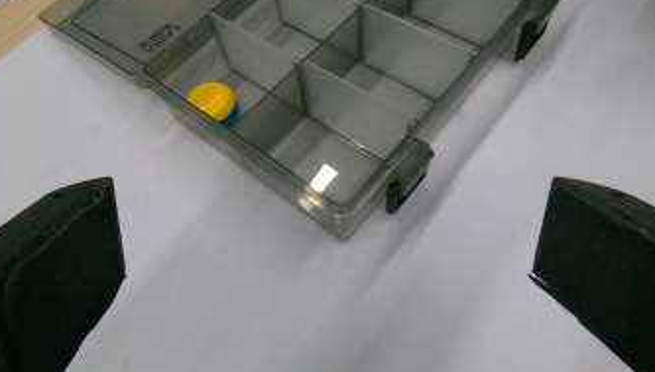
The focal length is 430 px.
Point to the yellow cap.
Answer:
[211, 101]

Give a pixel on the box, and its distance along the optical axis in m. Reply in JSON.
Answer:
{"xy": [254, 160], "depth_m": 0.188}

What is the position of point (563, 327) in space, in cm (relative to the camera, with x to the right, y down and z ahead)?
(9.6, 5.8, 18.0)

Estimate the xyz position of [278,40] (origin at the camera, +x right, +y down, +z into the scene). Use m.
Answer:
(-0.032, -0.092, 0.269)

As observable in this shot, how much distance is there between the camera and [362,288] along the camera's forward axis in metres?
0.192

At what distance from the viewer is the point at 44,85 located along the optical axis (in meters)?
0.267

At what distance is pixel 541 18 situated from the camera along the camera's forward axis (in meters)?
0.225

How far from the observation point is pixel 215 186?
0.731 feet

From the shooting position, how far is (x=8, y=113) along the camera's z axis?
10.17 inches

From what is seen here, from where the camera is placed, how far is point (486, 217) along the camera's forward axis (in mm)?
205

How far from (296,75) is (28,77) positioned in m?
0.197

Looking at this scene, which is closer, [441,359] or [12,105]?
[441,359]

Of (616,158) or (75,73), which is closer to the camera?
(616,158)

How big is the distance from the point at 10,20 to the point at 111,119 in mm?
183

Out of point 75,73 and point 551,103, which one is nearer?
point 551,103

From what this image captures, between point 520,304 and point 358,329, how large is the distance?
0.069 m

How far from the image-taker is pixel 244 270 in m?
0.199

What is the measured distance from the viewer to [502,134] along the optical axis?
0.226m
